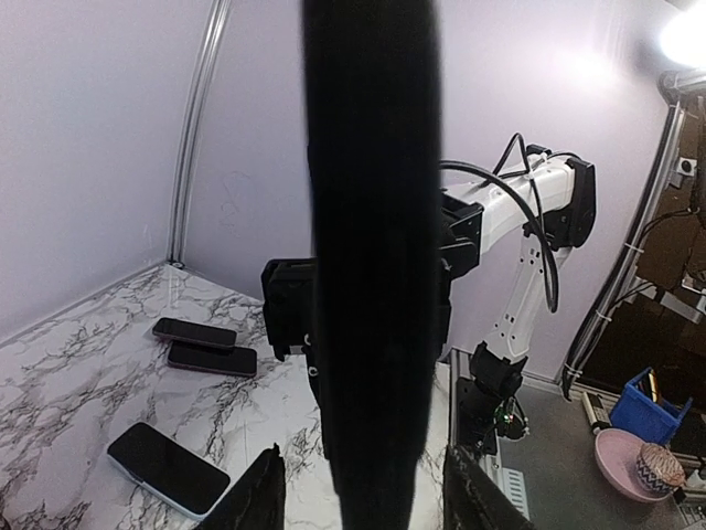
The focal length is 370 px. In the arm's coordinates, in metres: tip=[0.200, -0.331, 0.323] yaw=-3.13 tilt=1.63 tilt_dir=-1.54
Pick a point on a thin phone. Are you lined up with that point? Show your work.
Thin phone: at (166, 468)
Spot straight below the gripper: below the picture
Gap right in the picture ≈ -0.154 m
Gap up in the picture ≈ 0.176 m
Picture right, in the arm's axes = (cos(yaw), sin(yaw)) = (cos(-3.13), sin(-3.13)) = (-1.000, -0.012)
Picture up, in the arm's axes = (-sin(yaw), cos(yaw)) = (0.012, -1.000)
Move = gap right · picture right + gap up · picture up = -0.154 · (-1.000, -0.012) + 0.176 · (0.012, -1.000) = (0.156, -0.174) m
Goal = tip + move = (0.200, -0.331) + (0.156, -0.174) = (0.356, -0.505) m
Length of the move = √(0.156² + (-0.174)²) = 0.234 m
Lined up (within 0.02 m)? 0.234 ≥ 0.02, so no
